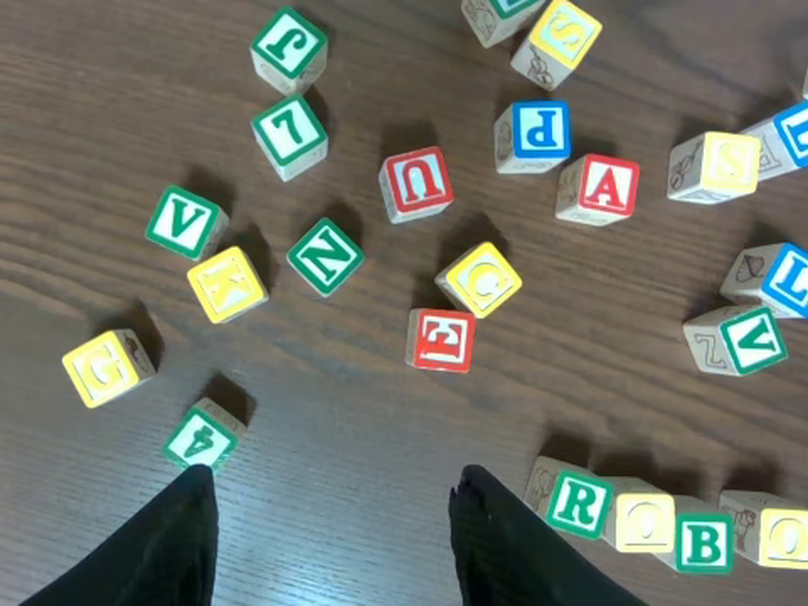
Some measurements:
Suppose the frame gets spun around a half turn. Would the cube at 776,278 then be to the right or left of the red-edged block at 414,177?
left
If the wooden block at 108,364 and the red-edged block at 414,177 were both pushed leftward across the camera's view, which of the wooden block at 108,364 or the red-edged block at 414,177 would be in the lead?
the wooden block
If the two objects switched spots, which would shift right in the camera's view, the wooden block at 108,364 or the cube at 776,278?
the wooden block
